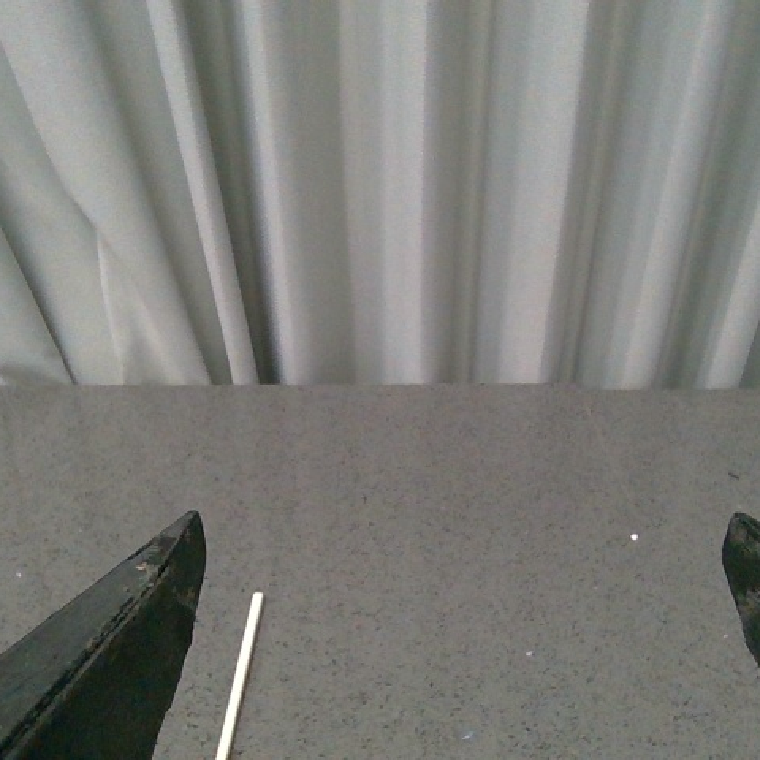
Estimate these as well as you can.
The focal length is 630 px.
How far in front of the tool tip does the stick sit along the tool axis, ignoring sideways offset? Give it in inches.
About 9.1 in

Is the stick right of the gripper or left of it?
Left

